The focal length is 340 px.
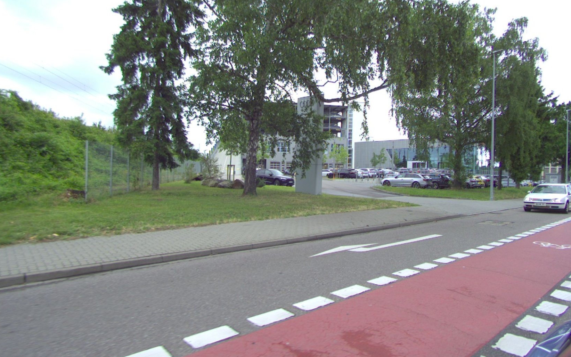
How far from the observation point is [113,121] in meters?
17.3

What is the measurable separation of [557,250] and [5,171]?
20195mm

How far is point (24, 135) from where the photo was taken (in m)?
20.9

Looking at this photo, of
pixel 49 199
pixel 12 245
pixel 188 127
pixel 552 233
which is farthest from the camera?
pixel 188 127

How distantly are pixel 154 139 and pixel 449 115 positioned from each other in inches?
878

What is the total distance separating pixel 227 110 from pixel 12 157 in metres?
12.3

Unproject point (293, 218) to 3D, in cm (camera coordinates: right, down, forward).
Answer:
(25, 122, 1103)

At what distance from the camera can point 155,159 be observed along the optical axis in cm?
1730

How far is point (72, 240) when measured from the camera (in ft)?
22.4

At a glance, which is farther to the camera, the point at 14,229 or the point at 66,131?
the point at 66,131

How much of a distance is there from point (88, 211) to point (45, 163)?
12.4 meters

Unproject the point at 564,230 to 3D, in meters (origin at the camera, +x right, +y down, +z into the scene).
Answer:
(8.33, 1.48, 10.73)

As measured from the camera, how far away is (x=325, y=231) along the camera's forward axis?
29.9 ft

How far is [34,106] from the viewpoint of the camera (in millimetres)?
29157

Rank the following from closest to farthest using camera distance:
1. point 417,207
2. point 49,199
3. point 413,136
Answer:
point 49,199
point 417,207
point 413,136

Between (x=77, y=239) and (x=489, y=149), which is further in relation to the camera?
(x=489, y=149)

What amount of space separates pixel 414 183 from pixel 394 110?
22.9 ft

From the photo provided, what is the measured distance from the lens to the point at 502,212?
17164mm

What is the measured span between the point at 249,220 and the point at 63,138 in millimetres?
23509

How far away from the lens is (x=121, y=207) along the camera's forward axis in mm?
11081

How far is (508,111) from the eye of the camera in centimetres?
2613

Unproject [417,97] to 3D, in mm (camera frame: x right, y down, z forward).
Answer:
(10801, -6435, 28816)

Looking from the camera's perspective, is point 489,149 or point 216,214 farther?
point 489,149
